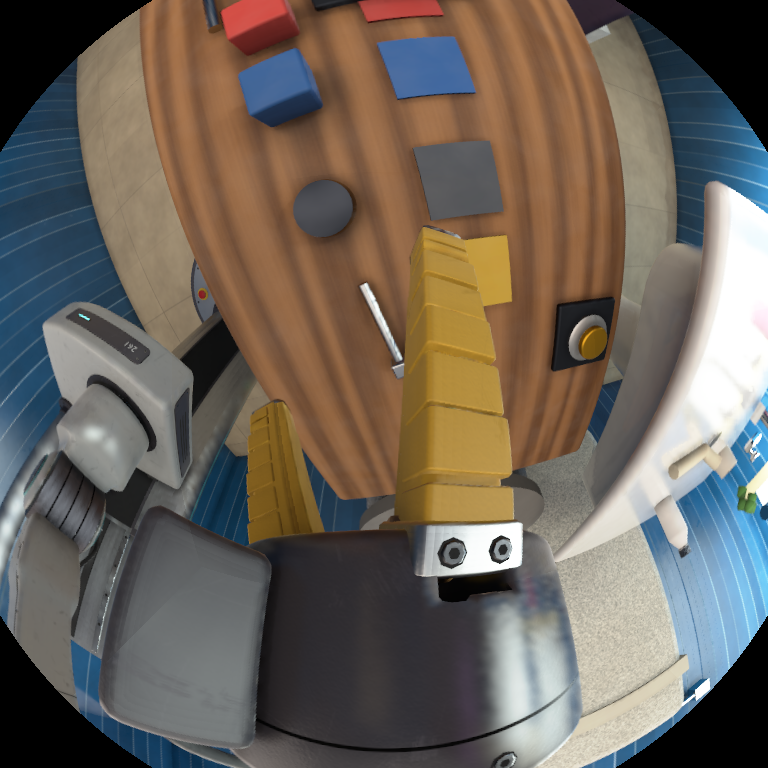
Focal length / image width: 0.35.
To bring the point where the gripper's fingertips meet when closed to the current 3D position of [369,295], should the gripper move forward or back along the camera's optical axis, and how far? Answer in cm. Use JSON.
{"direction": "forward", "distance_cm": 11.8}

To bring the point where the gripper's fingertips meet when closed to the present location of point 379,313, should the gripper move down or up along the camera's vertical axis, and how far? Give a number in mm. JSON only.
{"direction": "up", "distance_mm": 71}

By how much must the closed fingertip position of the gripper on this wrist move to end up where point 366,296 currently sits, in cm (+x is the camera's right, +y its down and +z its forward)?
(-2.0, -8.6, 11.8)

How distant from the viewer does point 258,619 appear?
0.98 inches

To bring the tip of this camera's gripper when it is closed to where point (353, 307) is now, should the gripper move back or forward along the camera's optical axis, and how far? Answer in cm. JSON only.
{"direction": "forward", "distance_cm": 13.8}

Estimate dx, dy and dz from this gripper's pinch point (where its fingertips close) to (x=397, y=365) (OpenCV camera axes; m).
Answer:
(0.013, -0.019, 0.158)

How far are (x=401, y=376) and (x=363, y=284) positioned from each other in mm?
112

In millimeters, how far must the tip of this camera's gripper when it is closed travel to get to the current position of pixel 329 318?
172

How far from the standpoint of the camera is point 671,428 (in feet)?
0.601

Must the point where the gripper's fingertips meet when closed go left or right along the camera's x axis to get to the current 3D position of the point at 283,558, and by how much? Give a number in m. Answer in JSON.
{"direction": "left", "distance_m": 0.019}

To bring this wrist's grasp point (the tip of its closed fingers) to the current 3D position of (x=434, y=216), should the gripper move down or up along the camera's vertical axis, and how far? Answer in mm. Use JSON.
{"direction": "up", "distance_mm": 156}

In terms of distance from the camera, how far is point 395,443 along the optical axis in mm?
412

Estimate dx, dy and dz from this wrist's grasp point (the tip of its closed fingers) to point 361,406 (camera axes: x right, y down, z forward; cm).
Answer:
(-3.3, 3.2, 22.3)

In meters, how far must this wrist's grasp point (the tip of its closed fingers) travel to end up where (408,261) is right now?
0.163

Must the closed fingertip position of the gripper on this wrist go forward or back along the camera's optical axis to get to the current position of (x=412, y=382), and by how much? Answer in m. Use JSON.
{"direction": "back", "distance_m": 0.082}

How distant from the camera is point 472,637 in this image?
0.92 inches

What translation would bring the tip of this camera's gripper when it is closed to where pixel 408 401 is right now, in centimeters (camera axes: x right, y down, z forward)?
(0.3, 0.5, -8.2)

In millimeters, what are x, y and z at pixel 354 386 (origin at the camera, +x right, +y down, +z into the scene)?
(-38, 3, 343)
